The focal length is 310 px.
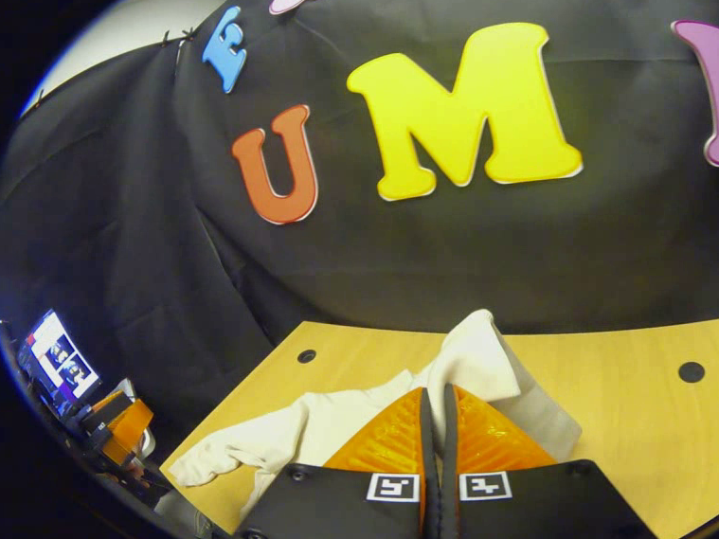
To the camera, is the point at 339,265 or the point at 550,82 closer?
the point at 550,82

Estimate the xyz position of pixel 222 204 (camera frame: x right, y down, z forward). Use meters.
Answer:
(-0.469, -0.233, 0.922)

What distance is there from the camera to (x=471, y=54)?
34.8 centimetres

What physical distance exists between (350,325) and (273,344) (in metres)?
0.51

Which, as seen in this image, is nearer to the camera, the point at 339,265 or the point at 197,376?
the point at 339,265

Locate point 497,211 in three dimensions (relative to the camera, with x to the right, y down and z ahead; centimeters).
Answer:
(23.3, -11.4, 47.2)

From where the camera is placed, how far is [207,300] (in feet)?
3.48

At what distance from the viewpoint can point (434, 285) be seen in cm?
63.8

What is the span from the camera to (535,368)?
1.569 feet

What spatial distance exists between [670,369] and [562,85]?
58.7 cm

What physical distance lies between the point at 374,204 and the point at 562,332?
1.657ft

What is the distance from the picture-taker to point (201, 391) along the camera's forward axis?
41.97 inches

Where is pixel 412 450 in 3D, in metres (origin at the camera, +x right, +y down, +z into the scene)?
(0.013, 0.068, 0.084)

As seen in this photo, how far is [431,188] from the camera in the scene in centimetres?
52.1

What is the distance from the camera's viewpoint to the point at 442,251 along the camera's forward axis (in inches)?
22.82

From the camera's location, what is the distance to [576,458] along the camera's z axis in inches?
10.73

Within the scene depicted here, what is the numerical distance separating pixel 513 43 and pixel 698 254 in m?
0.53

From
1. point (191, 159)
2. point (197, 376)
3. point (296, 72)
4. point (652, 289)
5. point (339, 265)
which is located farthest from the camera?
point (197, 376)

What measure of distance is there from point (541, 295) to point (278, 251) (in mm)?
700

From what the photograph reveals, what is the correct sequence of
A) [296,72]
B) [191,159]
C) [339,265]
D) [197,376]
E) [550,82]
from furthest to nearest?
[197,376], [191,159], [339,265], [296,72], [550,82]

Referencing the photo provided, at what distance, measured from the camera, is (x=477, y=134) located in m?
0.42

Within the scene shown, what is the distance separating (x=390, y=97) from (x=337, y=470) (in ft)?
1.89
